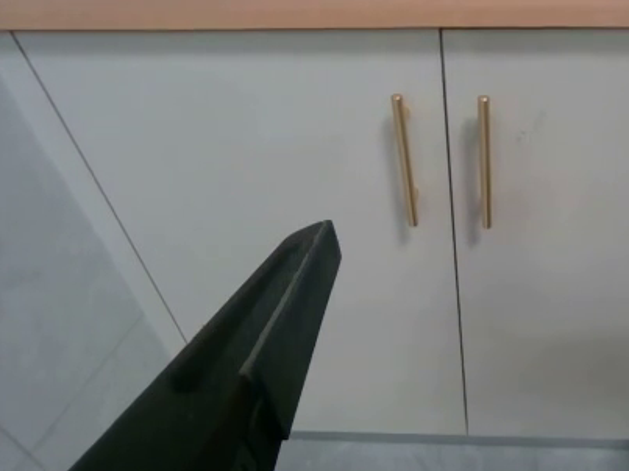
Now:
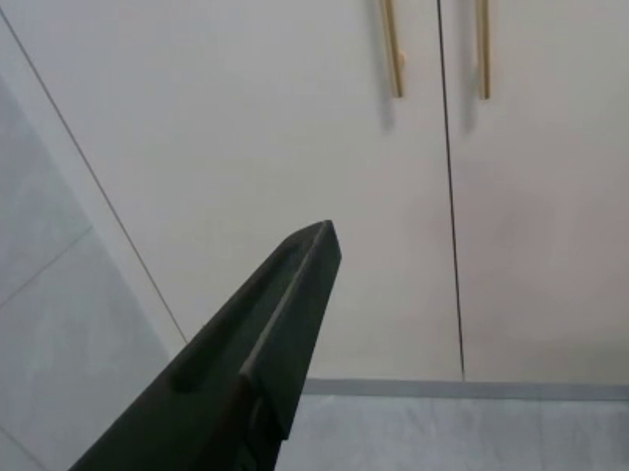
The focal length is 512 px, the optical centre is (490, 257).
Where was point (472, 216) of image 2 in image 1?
[475, 307]
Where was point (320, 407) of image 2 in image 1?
[337, 453]
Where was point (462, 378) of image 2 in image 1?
[465, 432]
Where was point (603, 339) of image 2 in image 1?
[592, 401]
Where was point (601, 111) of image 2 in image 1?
[587, 230]
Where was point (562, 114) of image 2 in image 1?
[553, 232]
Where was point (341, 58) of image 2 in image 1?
[364, 191]
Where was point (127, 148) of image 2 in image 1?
[177, 256]
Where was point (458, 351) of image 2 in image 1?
[462, 410]
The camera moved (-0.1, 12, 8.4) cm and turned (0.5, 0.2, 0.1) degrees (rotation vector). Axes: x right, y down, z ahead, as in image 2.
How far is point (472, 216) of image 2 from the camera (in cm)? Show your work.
Match in image 1: (475, 307)
Lens distortion: small
With the camera's turn undone = (475, 307) rotated by (-0.5, -0.2, -0.1) degrees = (473, 312)
Shift in y = 312 - 216 = 96 px
Pixels from centre = 312 - 257 = 55 px
Depth = (focal length * move down - pixels from centre * move ahead) / shift = (512 * 12 - 55 * 8.4) / 96 = (6144 - 462) / 96 = 5682 / 96 = 59.2 cm
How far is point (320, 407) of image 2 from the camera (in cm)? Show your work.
Match in image 1: (337, 453)
Lens distortion: small
With the camera's turn undone = (337, 453) rotated by (-0.5, -0.2, -0.1) degrees = (335, 459)
Shift in y = 459 - 407 = 52 px
Pixels from centre = 459 - 257 = 202 px
Depth = (focal length * move down - pixels from centre * move ahead) / shift = (512 * 12 - 202 * 8.4) / 52 = (6144 - 1696.8) / 52 = 4447.2 / 52 = 85.5 cm
